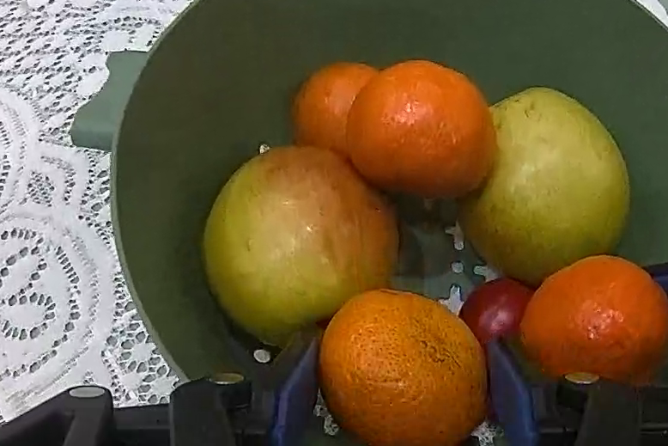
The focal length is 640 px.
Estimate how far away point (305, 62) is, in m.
0.236
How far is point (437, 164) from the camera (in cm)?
18.7
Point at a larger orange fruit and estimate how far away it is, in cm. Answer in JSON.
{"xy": [404, 376], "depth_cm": 13.7}
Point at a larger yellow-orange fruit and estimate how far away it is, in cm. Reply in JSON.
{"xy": [300, 236], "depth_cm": 18.1}
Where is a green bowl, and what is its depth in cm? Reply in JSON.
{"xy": [504, 12], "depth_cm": 24.4}
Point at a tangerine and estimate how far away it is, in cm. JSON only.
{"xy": [600, 314], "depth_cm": 16.0}
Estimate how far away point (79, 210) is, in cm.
23.4
